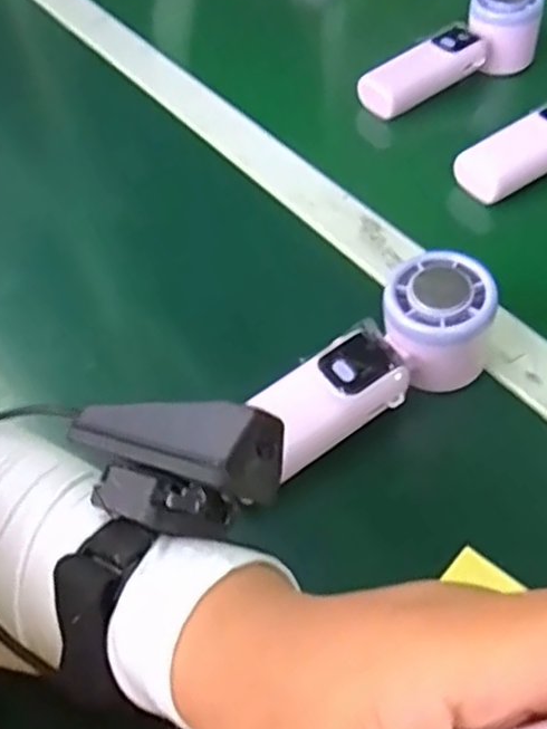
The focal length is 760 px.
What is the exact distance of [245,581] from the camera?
0.714 feet

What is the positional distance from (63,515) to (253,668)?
10.6cm

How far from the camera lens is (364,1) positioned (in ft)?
4.73

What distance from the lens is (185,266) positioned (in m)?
0.64

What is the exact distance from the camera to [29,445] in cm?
28.7

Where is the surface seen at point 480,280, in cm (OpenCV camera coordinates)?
(10.5, -4.3, 38.3)

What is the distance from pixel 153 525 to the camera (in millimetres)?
229

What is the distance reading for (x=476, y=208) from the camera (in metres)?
0.53

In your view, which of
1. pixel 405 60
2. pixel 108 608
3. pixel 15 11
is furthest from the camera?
pixel 15 11

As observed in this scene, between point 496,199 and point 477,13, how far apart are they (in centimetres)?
19.2

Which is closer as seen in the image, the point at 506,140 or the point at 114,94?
the point at 506,140

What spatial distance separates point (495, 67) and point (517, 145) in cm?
14.6

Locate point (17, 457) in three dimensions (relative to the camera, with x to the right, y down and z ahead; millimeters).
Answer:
(-94, 34, 283)

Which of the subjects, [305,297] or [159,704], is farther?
[305,297]

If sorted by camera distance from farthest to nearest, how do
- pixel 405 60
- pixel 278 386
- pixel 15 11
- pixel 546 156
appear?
pixel 15 11, pixel 405 60, pixel 546 156, pixel 278 386

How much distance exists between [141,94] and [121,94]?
19 millimetres

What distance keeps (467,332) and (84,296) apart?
1.156ft

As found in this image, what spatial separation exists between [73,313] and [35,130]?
16.8 cm

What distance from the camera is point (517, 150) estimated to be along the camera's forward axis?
51.1 cm

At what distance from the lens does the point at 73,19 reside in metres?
0.71

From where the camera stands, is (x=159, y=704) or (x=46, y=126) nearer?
(x=159, y=704)

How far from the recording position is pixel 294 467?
0.38 m

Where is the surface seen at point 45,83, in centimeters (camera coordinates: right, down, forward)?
(-20.7, -25.5, 67.8)
